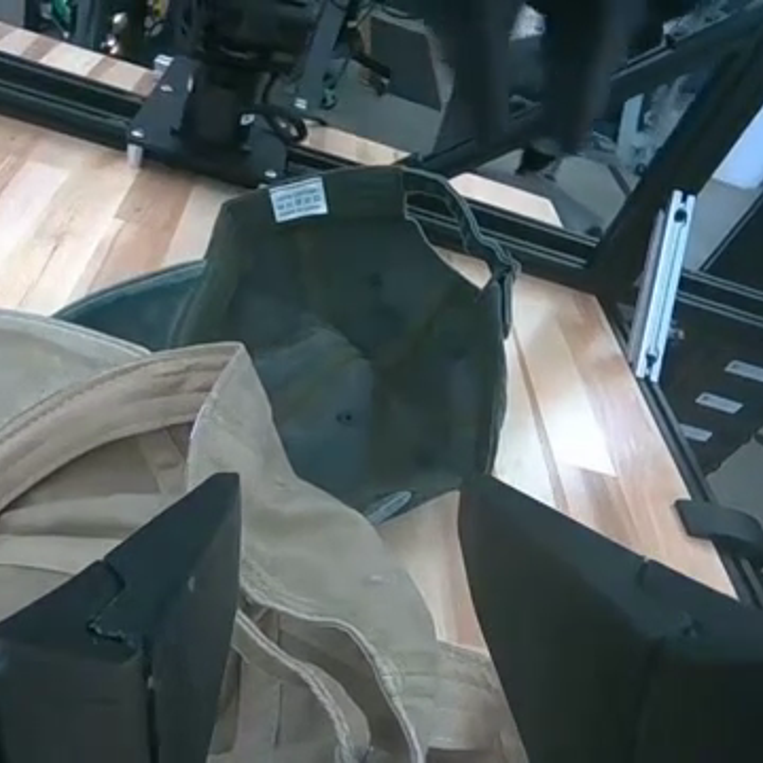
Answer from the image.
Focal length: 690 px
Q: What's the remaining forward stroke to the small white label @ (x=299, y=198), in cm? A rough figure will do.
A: 31
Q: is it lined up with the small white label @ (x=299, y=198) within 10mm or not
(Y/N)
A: N
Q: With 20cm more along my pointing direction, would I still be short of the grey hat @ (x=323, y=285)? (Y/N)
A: Y
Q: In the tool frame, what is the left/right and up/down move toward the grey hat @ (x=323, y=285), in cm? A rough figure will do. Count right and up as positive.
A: (1, -3)
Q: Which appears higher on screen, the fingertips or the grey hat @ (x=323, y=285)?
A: the grey hat @ (x=323, y=285)
